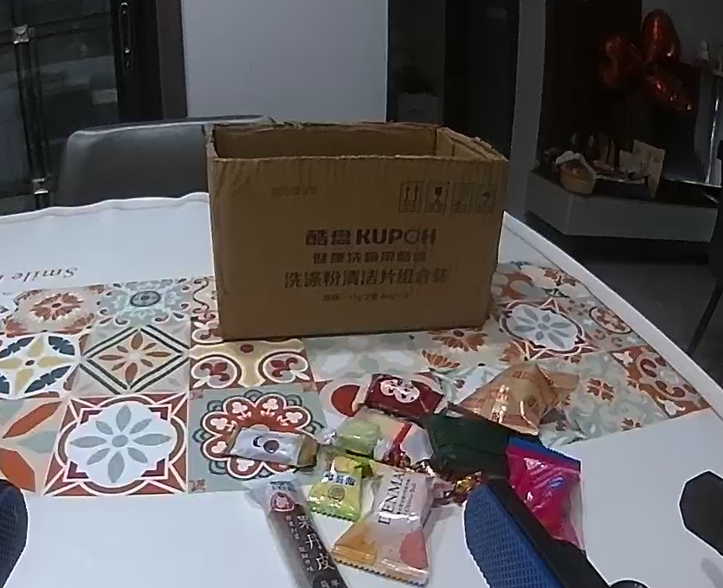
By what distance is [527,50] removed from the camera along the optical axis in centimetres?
258.0

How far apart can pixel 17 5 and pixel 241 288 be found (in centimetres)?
150.3

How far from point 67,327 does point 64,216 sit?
0.36 metres

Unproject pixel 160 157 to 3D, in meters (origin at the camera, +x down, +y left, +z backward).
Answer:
(-0.227, 0.317, -0.800)

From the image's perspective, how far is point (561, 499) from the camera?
262mm

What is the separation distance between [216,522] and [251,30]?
1.43m

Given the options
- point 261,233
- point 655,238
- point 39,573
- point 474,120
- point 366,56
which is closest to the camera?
point 39,573

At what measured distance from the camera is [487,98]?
123.23 inches

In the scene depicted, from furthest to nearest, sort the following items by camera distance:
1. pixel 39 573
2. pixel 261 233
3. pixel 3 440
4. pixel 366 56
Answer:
1. pixel 366 56
2. pixel 261 233
3. pixel 3 440
4. pixel 39 573

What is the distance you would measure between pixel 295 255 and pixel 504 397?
185 mm

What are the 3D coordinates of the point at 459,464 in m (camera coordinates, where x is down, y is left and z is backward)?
(0.096, -0.059, -0.294)

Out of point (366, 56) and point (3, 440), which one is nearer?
point (3, 440)

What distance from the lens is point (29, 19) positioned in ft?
4.05

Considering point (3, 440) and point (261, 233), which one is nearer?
point (3, 440)

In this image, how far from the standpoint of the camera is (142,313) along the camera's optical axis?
460mm

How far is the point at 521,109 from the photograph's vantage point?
2.76m

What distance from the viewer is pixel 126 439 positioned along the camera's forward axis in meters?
0.31

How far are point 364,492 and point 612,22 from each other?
2.93m

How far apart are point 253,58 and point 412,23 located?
2.61 metres

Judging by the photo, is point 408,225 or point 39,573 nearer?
point 39,573

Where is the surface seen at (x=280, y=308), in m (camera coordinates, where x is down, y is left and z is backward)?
(0.012, 0.064, -0.421)

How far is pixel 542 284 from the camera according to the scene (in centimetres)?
57.7

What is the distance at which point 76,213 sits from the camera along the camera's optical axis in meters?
0.71
